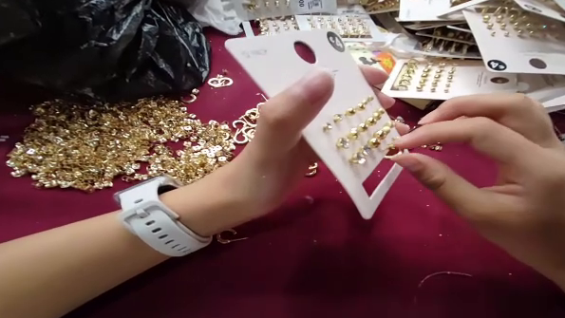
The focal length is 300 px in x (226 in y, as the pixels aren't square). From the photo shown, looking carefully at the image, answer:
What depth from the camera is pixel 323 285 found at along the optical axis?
0.18 meters

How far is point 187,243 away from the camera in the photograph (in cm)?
15.0

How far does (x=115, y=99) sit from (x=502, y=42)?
307 millimetres

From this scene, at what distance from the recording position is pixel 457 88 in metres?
0.24

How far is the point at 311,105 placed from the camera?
100mm

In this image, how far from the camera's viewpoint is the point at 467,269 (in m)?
0.19

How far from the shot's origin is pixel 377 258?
7.46 inches

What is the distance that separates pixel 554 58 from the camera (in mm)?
211

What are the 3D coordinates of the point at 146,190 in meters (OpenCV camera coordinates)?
(-0.064, 0.020, 0.152)

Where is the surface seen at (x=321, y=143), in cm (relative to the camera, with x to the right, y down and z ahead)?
(1.6, -0.8, 12.0)

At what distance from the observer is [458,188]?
0.13 meters

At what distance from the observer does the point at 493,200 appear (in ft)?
0.41

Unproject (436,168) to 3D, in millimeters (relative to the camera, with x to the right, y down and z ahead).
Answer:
(73, 6, 133)
